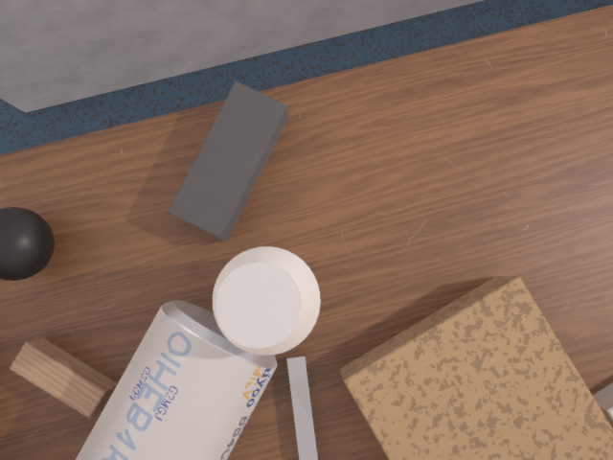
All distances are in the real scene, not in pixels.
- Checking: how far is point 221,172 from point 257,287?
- 11.8 centimeters
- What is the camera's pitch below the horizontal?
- 85 degrees
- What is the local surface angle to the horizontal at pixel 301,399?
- 0 degrees
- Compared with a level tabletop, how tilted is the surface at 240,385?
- 42 degrees
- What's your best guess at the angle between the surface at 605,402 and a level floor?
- 90 degrees
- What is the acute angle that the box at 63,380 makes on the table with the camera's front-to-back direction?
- 57 degrees
